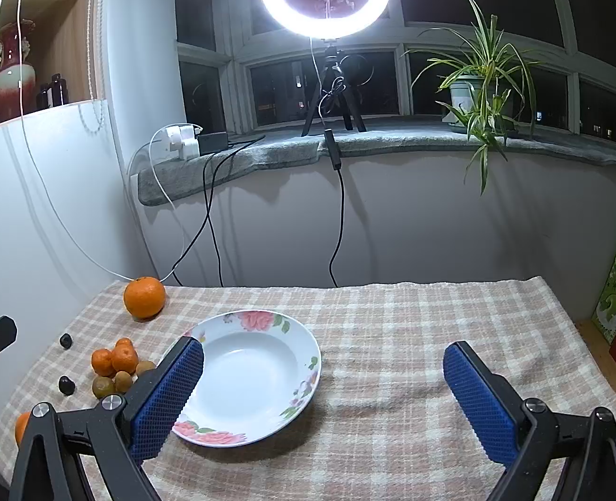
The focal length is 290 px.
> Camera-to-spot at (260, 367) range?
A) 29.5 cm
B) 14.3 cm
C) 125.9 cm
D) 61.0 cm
A) 29.5 cm
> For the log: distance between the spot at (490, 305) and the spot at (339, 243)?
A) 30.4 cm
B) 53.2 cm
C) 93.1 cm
A) 30.4 cm
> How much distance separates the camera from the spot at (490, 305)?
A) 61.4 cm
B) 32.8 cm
B) 32.8 cm
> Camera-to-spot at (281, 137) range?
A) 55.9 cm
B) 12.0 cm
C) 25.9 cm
A) 55.9 cm
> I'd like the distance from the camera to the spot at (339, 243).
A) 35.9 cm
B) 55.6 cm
B) 55.6 cm
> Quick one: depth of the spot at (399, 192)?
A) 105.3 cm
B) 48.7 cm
B) 48.7 cm
